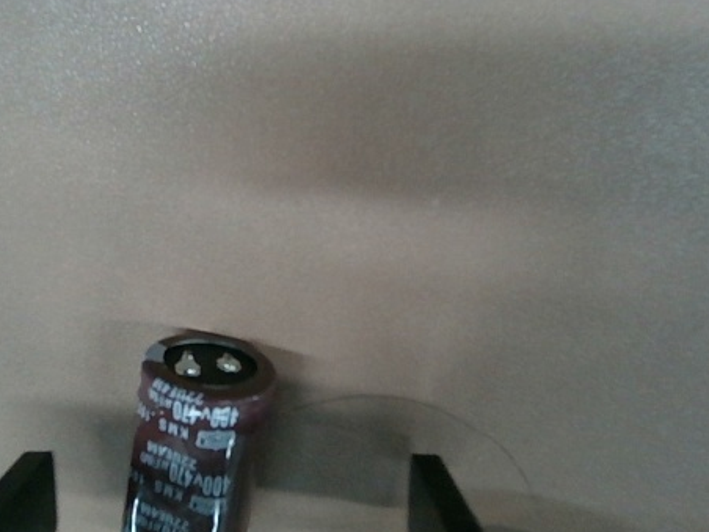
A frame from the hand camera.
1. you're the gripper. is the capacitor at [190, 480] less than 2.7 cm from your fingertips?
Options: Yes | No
No
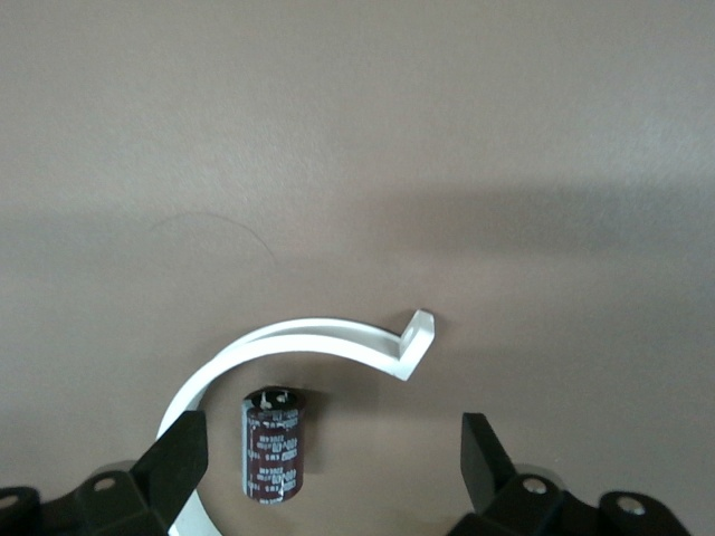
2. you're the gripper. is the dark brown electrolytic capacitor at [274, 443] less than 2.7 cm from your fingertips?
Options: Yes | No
No
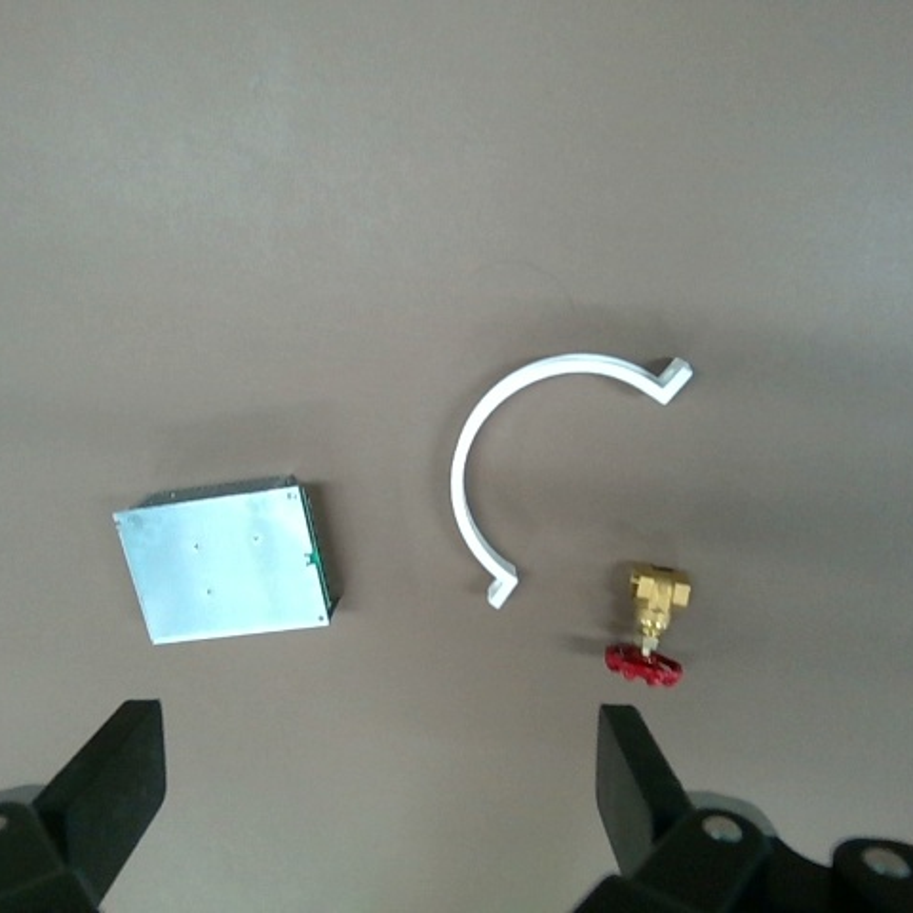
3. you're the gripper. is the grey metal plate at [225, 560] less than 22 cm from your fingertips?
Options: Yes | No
No
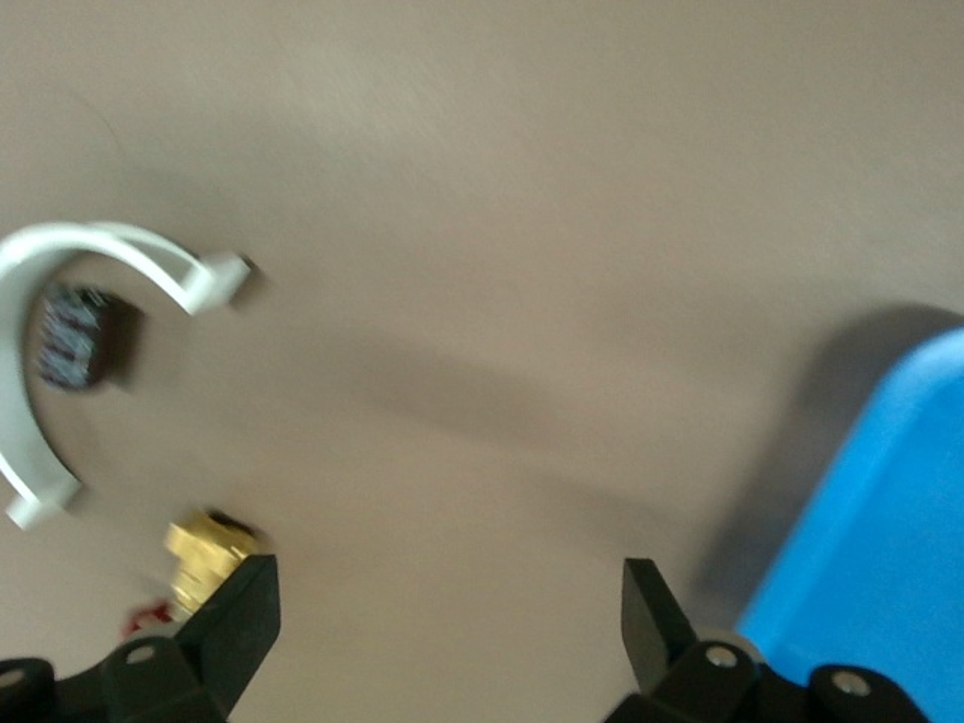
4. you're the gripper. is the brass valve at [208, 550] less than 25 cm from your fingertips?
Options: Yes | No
Yes
